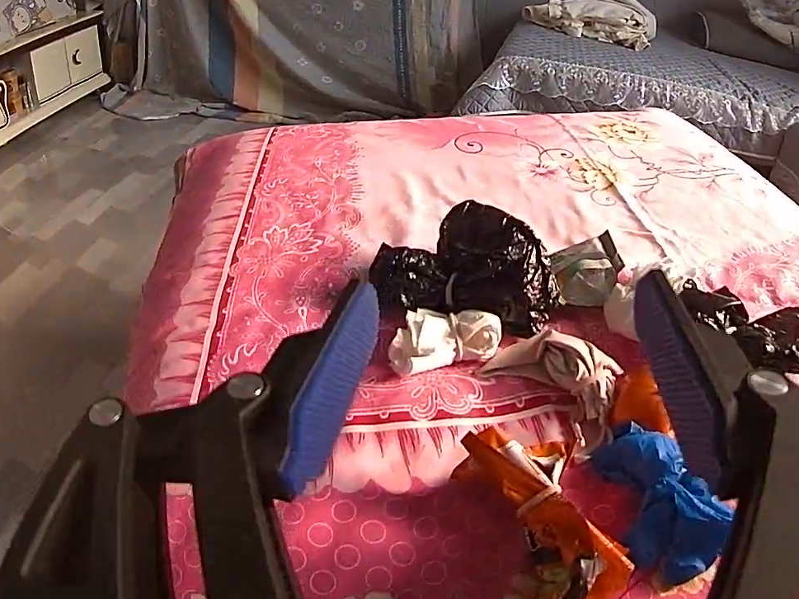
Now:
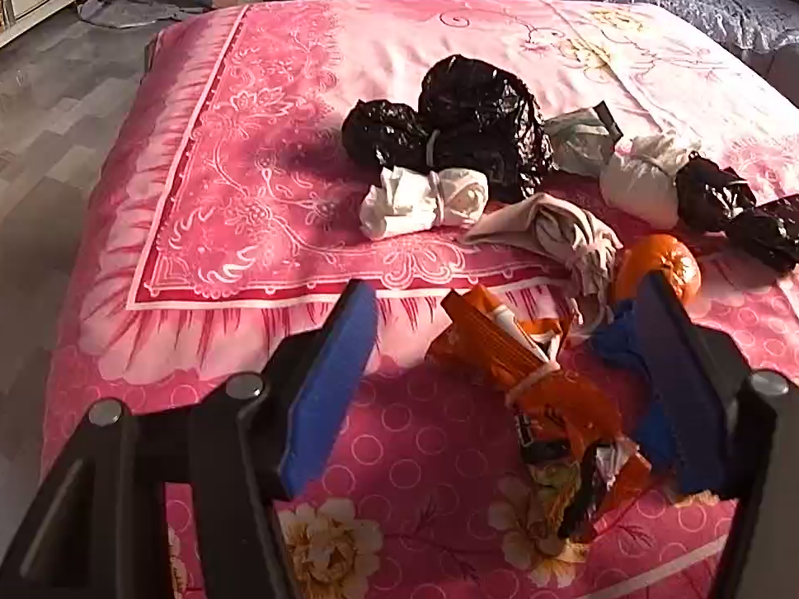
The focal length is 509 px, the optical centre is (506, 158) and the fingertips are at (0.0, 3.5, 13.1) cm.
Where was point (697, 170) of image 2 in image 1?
[691, 299]
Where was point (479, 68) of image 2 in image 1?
[490, 215]
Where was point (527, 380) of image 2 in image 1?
[533, 499]
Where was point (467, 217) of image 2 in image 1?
[483, 353]
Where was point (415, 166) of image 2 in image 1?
[437, 306]
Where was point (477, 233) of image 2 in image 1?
[493, 366]
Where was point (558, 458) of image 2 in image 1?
[559, 561]
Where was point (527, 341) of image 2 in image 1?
[532, 468]
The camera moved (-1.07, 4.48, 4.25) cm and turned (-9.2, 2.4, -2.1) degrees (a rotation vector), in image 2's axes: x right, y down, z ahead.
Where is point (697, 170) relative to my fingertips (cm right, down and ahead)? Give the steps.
In image 1: (691, 299)
Lens distortion: too large to triangulate
Depth by eye ≈ 34.3 cm
Right of the camera ≈ 13.6 cm
Down from the camera ≈ 0.8 cm
From the fingertips = (right, down, depth) − fingertips = (13.6, 0.8, 34.3) − (0.0, 3.5, 13.1) = (13.6, -2.7, 21.2) cm
Would closing now pinch that exact spot? no
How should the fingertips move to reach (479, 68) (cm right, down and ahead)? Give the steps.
In image 1: (490, 215)
Lens distortion: small
With the camera's turn undone = (490, 215) rotated by (9.2, -2.4, 2.1) degrees = (468, 132)
Shift in y = 132 − 68 = 64 px
Pixels from centre = 132 − 158 = -26 px
Depth = (focal length × move down − pixels from centre × move ahead) ÷ shift = (509 × 4.48 − (-26) × 4.25) ÷ 64 = (2280.32 − (-110.5)) ÷ 64 = 2390.82 ÷ 64 = 37.4 cm
Right of the camera = (x − centre x) × depth ÷ focal length = (479 − 506) × 37.4 ÷ 509 = -2.0 cm
Down from the camera = (y − centre y) × depth ÷ focal length = (68 − 158) × 37.4 ÷ 509 = -6.6 cm
From the fingertips = (right, down, depth) − fingertips = (-2.0, -6.6, 37.4) − (0.0, 3.5, 13.1) = (-2.0, -10.1, 24.3) cm
Would closing now pinch that exact spot? no
